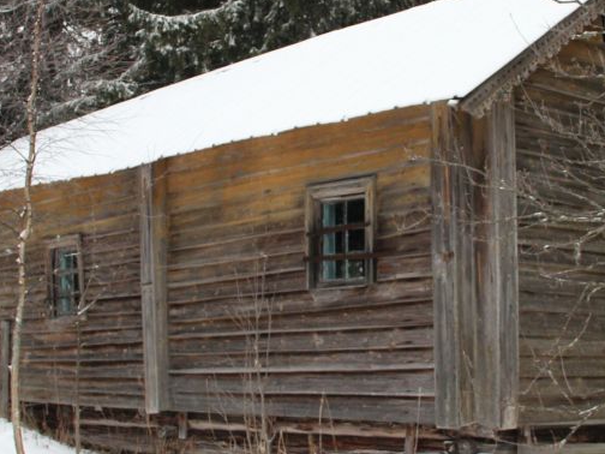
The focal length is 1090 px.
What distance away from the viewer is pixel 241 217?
1234cm

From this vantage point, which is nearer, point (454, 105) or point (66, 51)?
point (454, 105)

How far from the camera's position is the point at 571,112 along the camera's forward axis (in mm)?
11073

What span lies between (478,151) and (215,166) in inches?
155

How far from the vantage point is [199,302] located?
12919 mm

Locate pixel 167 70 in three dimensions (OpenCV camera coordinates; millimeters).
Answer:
(-3065, -3565, 24767)

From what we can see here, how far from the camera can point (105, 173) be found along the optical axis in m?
14.1

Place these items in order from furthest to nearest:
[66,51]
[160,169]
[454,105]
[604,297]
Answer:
1. [66,51]
2. [160,169]
3. [604,297]
4. [454,105]

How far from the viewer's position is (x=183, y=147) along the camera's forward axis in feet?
41.7

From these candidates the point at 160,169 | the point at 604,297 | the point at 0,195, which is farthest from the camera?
the point at 0,195

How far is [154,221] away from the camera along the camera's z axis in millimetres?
13351

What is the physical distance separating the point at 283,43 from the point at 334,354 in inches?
506

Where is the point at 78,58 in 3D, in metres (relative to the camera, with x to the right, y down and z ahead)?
(-4.65, -3.51, 22.70)

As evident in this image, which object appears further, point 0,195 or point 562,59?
point 0,195

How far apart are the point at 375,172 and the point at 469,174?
4.22 feet

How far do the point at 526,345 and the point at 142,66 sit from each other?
51.9 ft

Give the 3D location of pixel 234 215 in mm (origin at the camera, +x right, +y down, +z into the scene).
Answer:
(-770, -132, 12444)

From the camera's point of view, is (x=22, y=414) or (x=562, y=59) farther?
(x=22, y=414)

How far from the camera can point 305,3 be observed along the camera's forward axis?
2232 cm

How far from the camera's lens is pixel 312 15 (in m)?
22.5

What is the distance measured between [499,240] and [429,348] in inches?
47.4

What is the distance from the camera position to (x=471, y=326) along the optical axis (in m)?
9.79

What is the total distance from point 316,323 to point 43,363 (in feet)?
20.3
